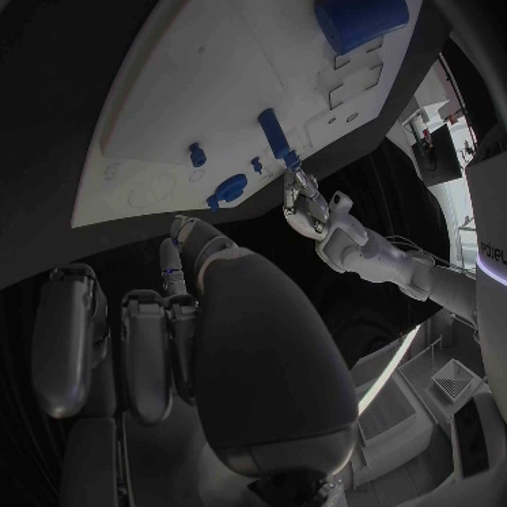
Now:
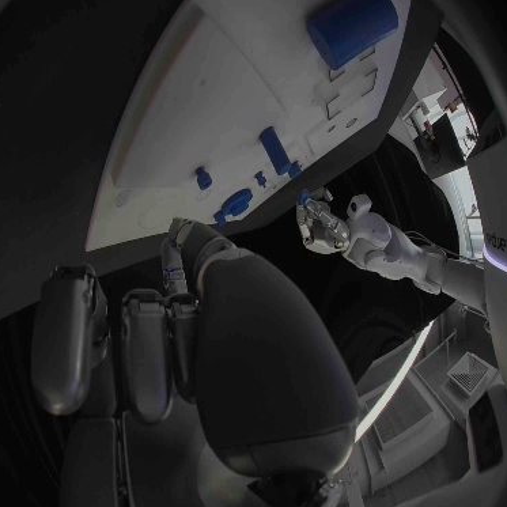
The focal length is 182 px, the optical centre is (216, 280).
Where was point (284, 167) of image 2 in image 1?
[282, 152]
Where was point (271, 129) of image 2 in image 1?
[271, 111]
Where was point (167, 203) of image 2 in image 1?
[159, 181]
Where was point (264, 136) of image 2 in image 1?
[263, 118]
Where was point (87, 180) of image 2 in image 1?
[75, 149]
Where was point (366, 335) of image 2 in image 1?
[353, 332]
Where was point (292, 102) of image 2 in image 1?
[295, 87]
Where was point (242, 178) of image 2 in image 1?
[238, 161]
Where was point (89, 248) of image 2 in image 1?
[75, 224]
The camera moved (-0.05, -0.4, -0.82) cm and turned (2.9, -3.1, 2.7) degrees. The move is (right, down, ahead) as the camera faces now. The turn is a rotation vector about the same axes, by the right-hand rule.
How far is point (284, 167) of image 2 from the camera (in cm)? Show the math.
Match in image 1: (282, 152)
Lens distortion: too large to triangulate
Depth by eye ≈ 14.9 cm
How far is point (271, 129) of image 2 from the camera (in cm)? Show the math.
Match in image 1: (271, 111)
Lens distortion: too large to triangulate
Depth by eye ≈ 14.6 cm
